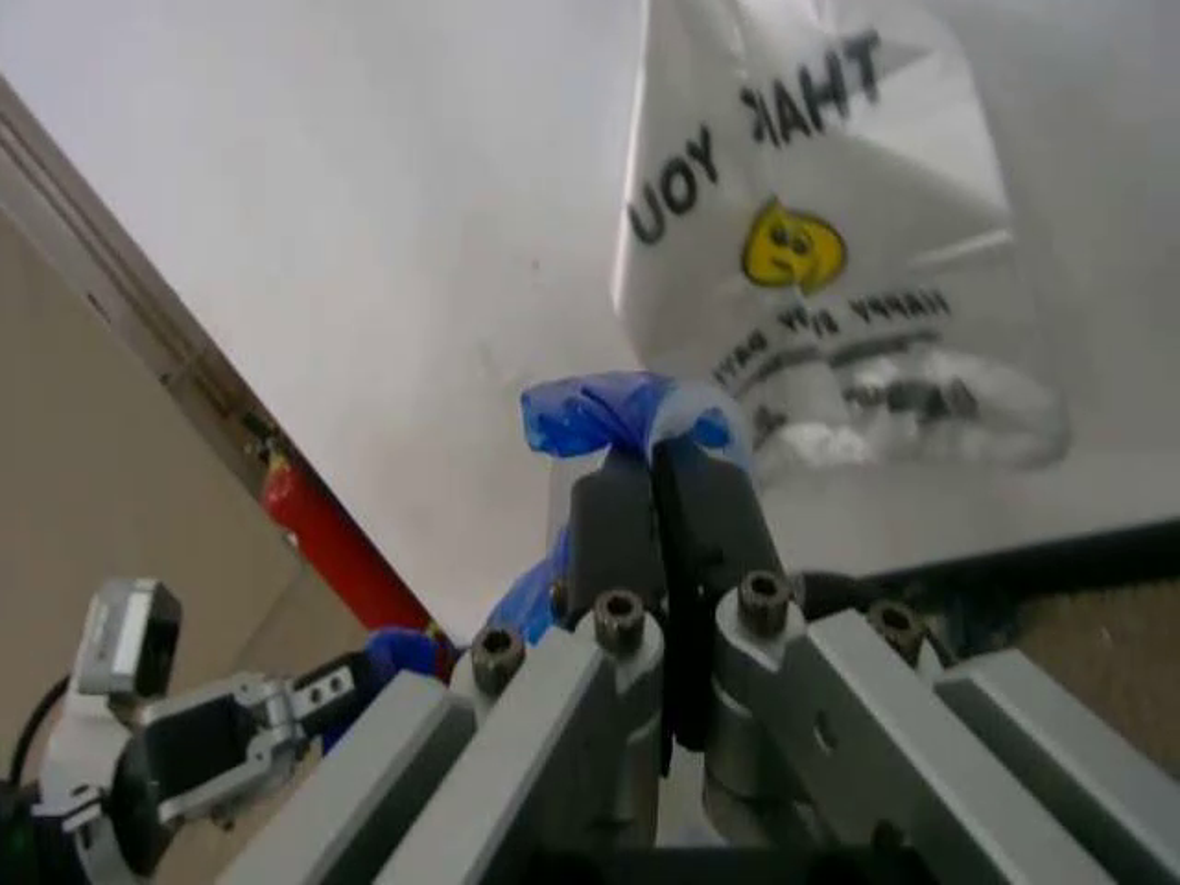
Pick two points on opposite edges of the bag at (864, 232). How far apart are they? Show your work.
Actual size: about 26.3 cm
Opposite edges: (618, 241), (1009, 227)
Size in pixels = sqrt((1009 - 618)^2 + (241 - 227)^2) = 391 px
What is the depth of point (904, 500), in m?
0.585
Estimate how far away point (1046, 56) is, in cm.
37.6
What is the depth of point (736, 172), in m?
0.479
